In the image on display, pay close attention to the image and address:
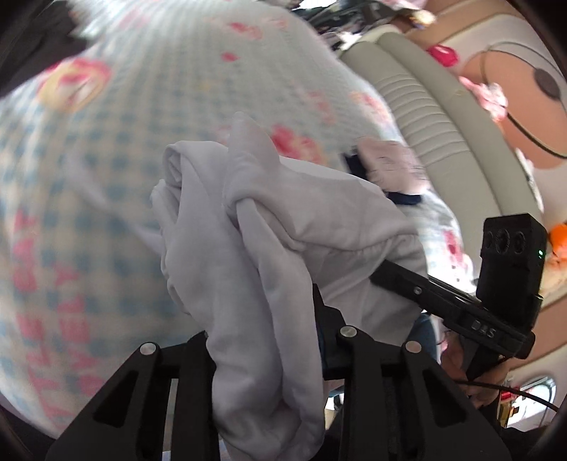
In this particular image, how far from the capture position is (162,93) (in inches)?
7.87

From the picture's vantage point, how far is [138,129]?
16.3 centimetres

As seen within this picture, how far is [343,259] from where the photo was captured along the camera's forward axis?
11.6 cm

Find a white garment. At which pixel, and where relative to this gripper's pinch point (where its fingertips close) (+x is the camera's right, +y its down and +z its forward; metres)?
(247, 227), offset (-0.011, -0.038, -0.051)

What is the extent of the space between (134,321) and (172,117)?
8.08 inches

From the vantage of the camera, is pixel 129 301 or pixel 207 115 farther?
pixel 207 115

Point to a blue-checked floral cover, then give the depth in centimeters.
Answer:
(141, 106), 17.4 centimeters

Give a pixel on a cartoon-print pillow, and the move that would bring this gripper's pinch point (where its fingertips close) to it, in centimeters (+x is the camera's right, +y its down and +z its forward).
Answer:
(393,165), offset (24.4, -18.2, 27.0)

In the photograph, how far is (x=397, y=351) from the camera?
6.6 centimetres

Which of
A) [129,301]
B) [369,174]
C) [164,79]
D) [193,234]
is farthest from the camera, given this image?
[369,174]

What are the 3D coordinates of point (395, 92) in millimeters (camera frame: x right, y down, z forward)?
(570, -694, 777)

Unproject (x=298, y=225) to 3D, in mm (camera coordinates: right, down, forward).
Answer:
(9, -4, 93)

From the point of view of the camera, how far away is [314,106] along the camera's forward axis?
1.480 feet

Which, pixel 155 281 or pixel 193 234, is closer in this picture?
pixel 193 234

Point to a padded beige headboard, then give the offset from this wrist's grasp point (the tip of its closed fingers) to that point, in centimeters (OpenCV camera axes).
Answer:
(425, 117), offset (63.8, -54.5, 55.2)

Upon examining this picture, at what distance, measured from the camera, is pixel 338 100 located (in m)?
0.54

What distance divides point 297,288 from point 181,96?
0.27m

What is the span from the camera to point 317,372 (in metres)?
0.06

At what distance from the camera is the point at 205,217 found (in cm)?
8.9

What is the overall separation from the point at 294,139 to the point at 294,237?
0.942 ft

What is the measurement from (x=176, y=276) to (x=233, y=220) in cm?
3.4
